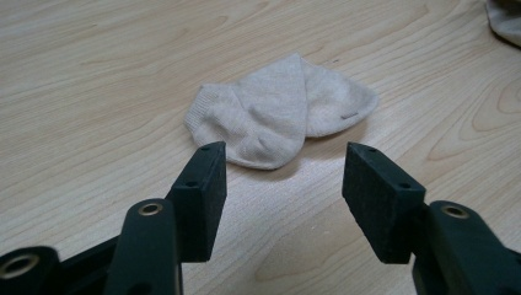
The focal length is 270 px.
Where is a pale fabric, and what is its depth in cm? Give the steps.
Location: (294, 101)
Edges: (195, 141), (361, 85)
Size in the image = √((361 - 195)² + (141 - 85)²) = 175 px
Actual size ≈ 12.4 cm
Distance = focal length × actual size / size in the image = 270 × 12.4 / 175 = 19.1 cm
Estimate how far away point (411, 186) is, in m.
0.072
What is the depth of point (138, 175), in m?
0.167
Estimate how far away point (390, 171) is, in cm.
8.0
